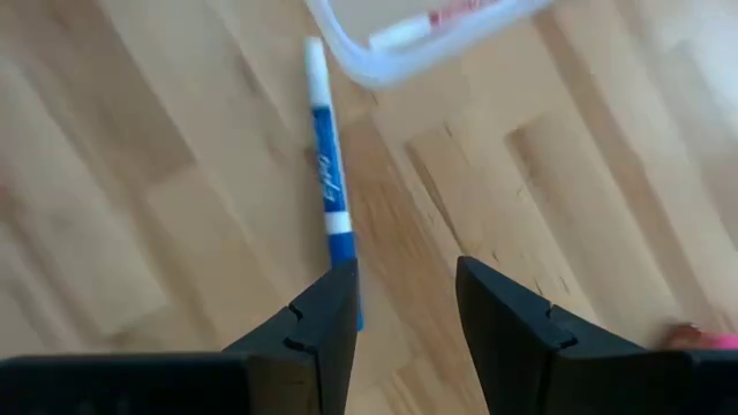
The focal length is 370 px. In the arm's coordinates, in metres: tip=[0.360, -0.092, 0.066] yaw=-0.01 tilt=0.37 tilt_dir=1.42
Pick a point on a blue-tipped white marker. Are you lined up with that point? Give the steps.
Blue-tipped white marker: at (341, 248)
Spot straight below the gripper: (390, 245)
Offset right in the image ≈ -0.023 m
Offset up in the image ≈ 0.000 m
Image right, in the arm's axes = (cos(yaw), sin(yaw)) = (cos(-0.01), sin(-0.01)) = (1.000, -0.010)
Image up, in the arm's axes = (-sin(yaw), cos(yaw)) = (0.010, 1.000)
Move = offset right · image right + offset up · image up = -0.023 · (1.000, -0.010) + 0.000 · (0.010, 1.000) = (-0.023, 0.000) m
Target = tip + move = (0.360, -0.092) + (-0.023, 0.000) = (0.337, -0.092) m
Distance to move = √((-0.023)² + 0.000²) = 0.023 m
Lined up (within 0.02 m)? 0.023 ≥ 0.02, so no
